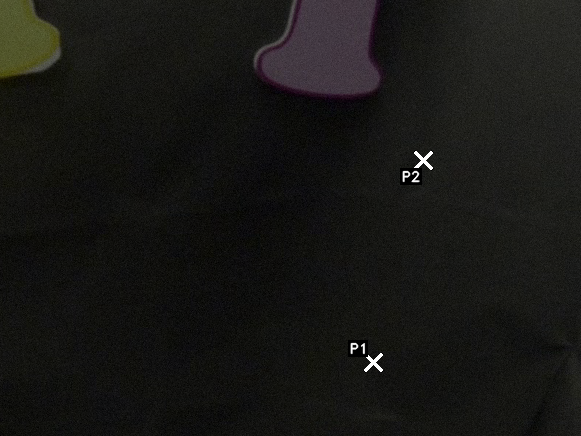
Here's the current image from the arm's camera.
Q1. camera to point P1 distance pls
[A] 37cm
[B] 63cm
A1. [B]

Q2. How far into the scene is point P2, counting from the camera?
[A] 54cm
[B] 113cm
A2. [A]

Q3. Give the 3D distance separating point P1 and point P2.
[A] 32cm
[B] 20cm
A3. [A]

